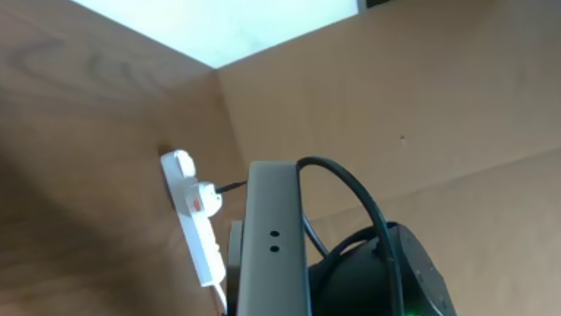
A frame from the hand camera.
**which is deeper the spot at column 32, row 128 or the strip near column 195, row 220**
The strip near column 195, row 220.

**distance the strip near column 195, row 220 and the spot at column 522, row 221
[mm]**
699 mm.

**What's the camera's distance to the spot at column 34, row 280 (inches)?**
15.8 in.

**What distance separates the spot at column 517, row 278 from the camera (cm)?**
99.6 cm.

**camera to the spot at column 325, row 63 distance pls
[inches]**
42.8 in.

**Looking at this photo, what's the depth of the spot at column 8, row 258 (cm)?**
38.2 cm.

